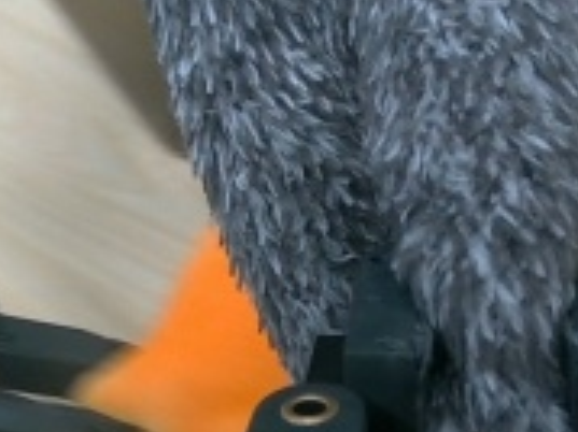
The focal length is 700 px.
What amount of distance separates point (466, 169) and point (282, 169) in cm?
2.6

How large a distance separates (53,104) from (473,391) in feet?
1.216

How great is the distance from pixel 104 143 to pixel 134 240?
70mm

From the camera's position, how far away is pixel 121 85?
32.4cm

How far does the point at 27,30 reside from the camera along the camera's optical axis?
456mm

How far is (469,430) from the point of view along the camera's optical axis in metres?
0.072

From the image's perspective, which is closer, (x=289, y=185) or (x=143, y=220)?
(x=289, y=185)

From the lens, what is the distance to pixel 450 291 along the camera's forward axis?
77 mm

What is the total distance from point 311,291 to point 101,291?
0.242 meters

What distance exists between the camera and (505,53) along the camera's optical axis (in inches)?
3.27

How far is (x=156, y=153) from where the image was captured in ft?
1.196

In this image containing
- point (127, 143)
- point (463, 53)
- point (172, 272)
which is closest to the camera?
point (463, 53)

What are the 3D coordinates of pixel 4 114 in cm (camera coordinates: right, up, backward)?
(-14.9, 5.4, -41.2)

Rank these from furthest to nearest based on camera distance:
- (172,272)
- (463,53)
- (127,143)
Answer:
1. (127,143)
2. (172,272)
3. (463,53)

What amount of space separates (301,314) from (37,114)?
34.7cm

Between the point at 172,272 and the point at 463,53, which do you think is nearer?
the point at 463,53

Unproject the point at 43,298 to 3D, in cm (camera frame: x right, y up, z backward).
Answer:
(-10.4, -3.6, -32.5)

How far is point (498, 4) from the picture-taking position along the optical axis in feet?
0.278

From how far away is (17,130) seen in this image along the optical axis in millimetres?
400

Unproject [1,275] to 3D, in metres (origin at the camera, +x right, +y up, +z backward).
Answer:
(-0.126, -0.027, -0.338)

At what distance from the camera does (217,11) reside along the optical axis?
0.100m

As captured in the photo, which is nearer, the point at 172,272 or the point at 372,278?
the point at 372,278

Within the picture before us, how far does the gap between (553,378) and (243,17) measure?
63mm
